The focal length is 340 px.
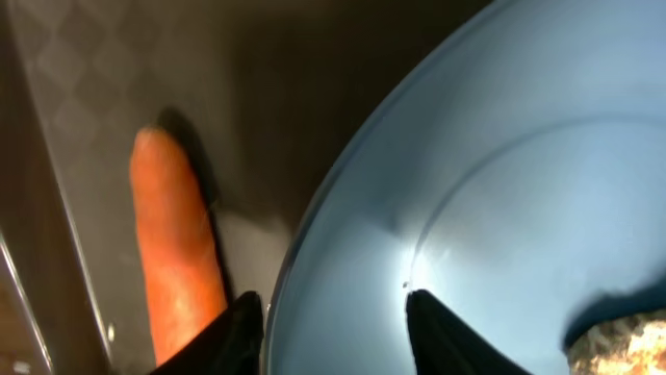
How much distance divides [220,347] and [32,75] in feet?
0.347

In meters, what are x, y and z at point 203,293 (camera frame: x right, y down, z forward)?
(-0.045, 0.036, 0.115)

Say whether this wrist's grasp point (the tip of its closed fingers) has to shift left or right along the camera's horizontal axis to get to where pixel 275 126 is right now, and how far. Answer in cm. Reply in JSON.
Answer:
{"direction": "left", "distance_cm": 1.8}

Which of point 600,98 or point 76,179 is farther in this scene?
point 76,179

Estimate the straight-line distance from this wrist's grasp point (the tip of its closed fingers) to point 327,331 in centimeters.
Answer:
1.6

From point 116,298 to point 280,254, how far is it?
6.9 centimetres

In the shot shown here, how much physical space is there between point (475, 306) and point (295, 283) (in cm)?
7.2

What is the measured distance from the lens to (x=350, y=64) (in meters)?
0.101

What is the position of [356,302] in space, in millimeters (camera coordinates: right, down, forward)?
(7, 37, 109)

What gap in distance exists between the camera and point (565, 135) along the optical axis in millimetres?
100

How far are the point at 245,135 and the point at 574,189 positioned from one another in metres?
0.107

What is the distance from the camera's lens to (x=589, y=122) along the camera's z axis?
9.8 cm

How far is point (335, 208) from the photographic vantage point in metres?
0.097

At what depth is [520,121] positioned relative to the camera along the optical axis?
97 mm

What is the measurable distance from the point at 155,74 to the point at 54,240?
74 mm

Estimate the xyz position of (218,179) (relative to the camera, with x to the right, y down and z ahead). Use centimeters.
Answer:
(-4.0, -0.3, 11.4)

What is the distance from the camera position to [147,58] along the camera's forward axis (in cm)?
10.2

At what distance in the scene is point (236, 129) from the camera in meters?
0.108

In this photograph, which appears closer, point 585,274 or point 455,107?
point 455,107

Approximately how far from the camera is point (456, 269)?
0.118 meters

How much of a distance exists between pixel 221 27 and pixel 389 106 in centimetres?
5.5

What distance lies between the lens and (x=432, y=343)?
7.3cm

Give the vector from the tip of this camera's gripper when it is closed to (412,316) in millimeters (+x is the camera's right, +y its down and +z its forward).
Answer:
(21, 0, -6)

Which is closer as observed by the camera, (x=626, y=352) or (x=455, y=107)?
(x=455, y=107)

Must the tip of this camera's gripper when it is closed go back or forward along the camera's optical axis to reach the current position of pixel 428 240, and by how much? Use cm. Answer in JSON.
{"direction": "forward", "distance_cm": 1.8}
